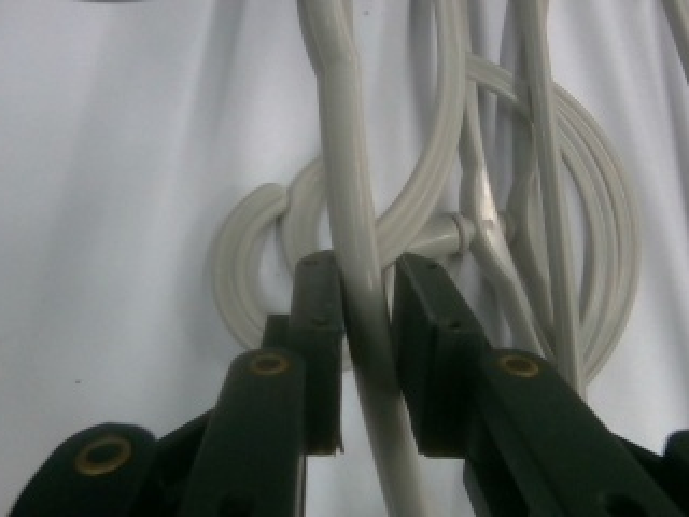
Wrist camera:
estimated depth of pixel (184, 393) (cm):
14.5
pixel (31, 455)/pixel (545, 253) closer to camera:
pixel (31, 455)
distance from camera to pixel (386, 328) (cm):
9.6
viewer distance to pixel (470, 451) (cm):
7.5
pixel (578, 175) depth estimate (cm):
19.5
